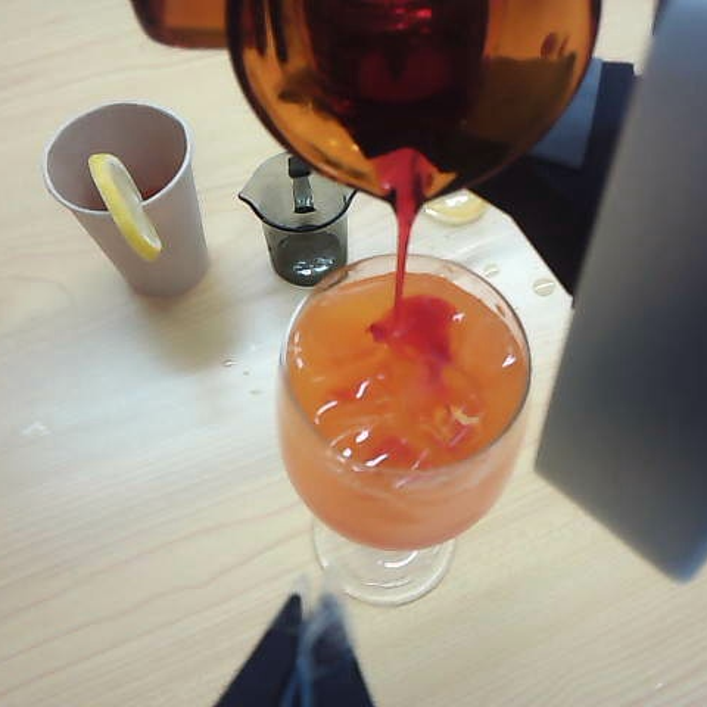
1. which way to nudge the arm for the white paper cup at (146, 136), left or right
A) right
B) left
B) left
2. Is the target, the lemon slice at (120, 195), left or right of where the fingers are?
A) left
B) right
A) left
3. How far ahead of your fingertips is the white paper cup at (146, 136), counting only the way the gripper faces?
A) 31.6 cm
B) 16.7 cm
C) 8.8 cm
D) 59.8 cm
A) 31.6 cm
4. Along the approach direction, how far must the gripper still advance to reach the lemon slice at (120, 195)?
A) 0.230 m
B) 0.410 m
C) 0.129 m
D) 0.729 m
A) 0.230 m
